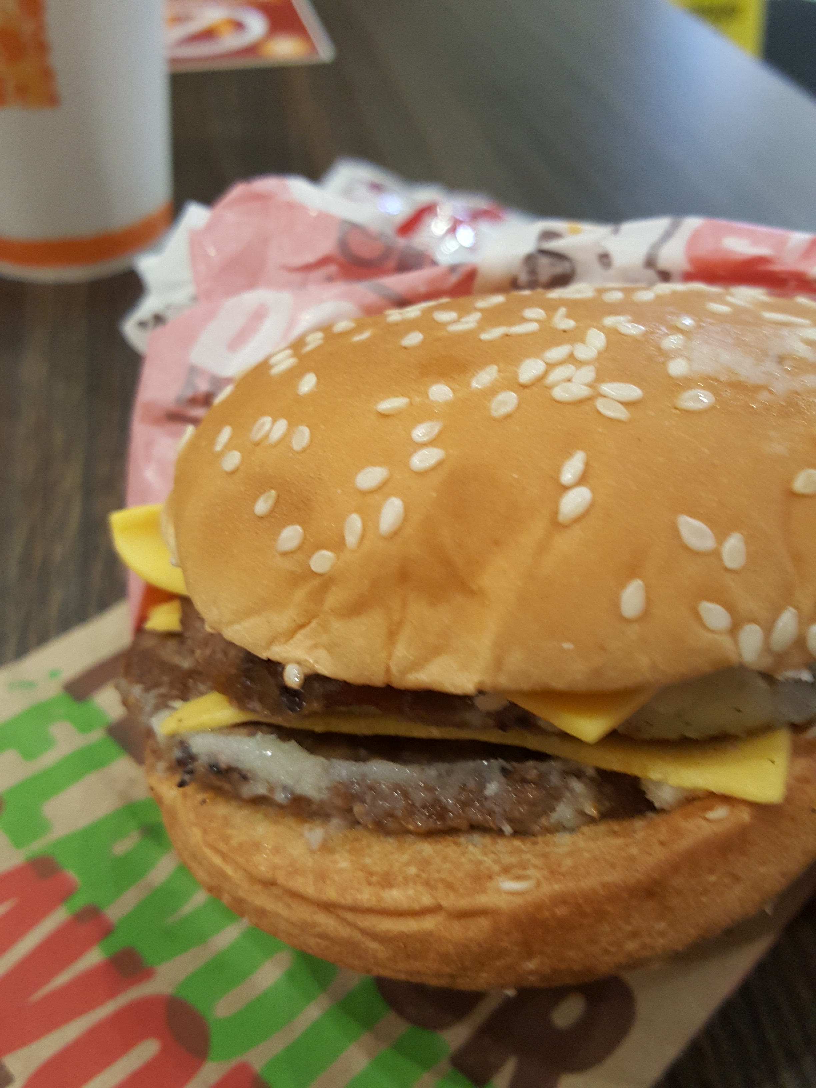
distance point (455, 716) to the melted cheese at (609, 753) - 22 millimetres.
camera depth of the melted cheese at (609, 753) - 151 millimetres.
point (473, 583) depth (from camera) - 142 millimetres.
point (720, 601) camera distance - 137 millimetres.
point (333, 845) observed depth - 156 millimetres.
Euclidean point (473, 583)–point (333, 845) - 44 millimetres.
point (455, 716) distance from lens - 153 millimetres.
